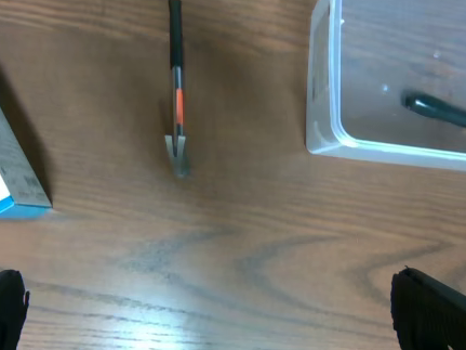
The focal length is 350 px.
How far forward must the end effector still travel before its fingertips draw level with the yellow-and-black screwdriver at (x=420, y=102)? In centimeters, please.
Around 28.7 cm to go.
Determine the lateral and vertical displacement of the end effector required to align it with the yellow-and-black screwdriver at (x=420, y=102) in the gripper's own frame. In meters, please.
Shift 0.210 m right and 0.033 m down.
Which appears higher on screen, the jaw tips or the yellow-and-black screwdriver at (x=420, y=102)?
In the photo, the yellow-and-black screwdriver at (x=420, y=102) appears higher than the jaw tips.
